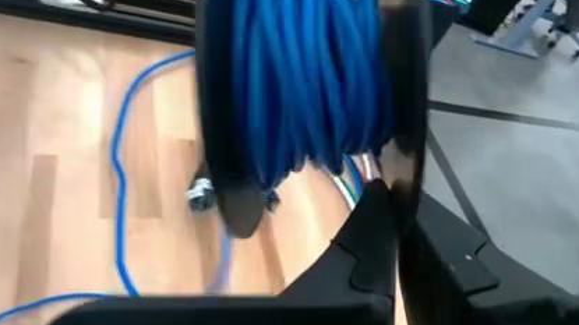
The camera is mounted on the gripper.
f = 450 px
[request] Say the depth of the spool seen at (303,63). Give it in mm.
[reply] About 97 mm
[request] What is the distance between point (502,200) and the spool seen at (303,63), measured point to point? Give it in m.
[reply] About 2.004 m
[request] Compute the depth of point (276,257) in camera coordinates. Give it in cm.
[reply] About 37.4 cm
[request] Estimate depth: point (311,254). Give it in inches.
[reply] About 15.3 in
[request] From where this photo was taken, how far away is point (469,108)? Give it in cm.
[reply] About 227.9 cm
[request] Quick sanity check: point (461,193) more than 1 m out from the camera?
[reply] Yes
